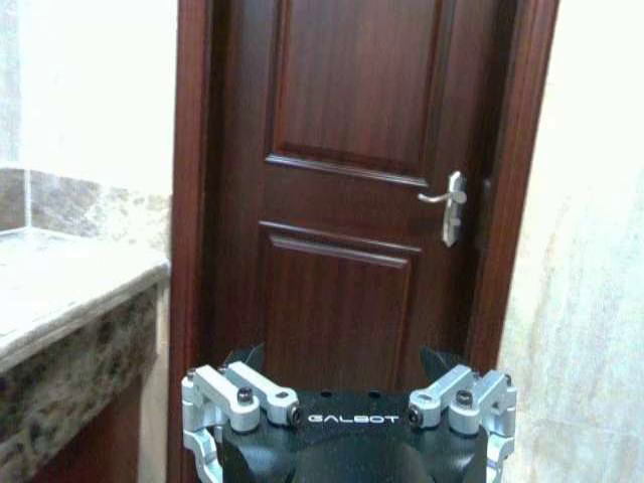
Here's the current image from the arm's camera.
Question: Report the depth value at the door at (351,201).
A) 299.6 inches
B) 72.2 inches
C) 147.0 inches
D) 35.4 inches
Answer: D

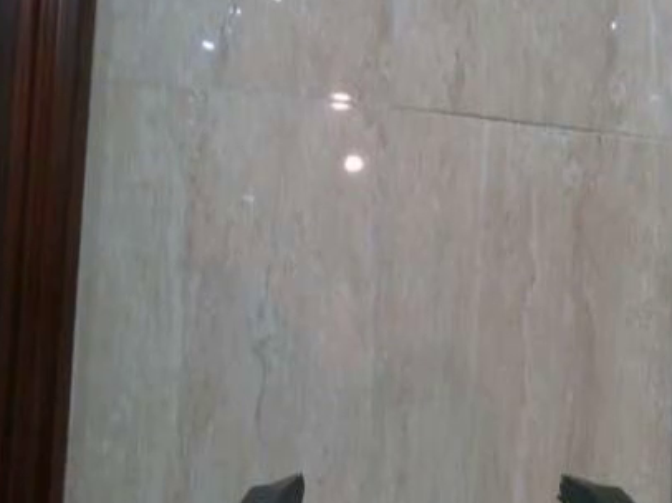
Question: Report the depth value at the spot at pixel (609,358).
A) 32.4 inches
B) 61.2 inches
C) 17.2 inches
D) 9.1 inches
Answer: C

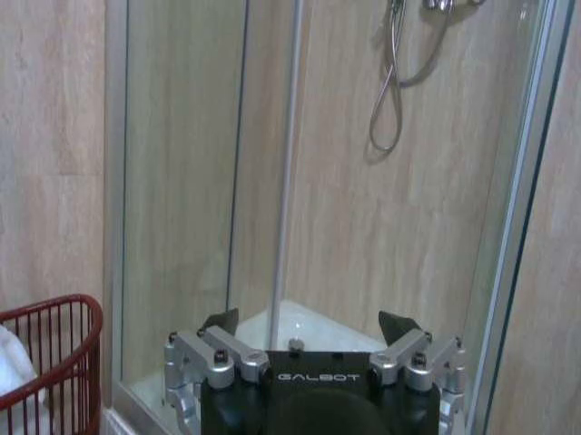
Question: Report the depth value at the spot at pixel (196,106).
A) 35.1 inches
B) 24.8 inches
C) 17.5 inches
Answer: A

